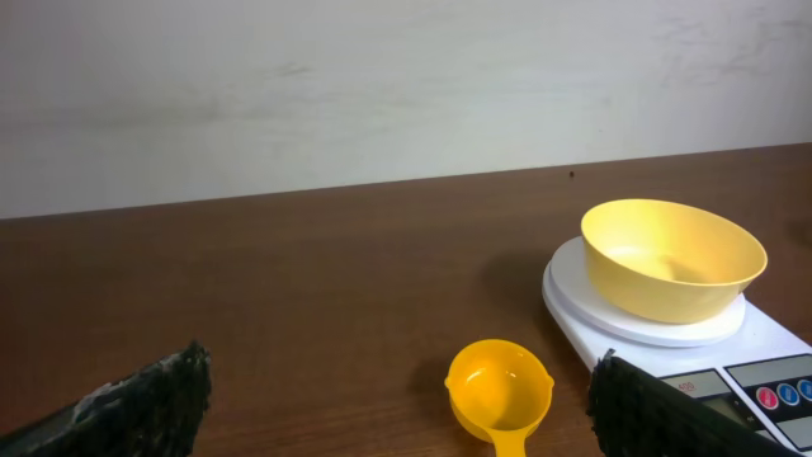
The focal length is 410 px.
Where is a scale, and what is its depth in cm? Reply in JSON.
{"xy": [731, 357], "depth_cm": 28.2}
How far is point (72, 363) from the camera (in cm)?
33.4
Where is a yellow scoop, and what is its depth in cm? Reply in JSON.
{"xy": [497, 381], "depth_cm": 28.0}
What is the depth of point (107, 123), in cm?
53.5
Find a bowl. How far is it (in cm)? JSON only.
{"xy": [675, 259], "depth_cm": 34.9}
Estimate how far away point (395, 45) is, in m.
0.543
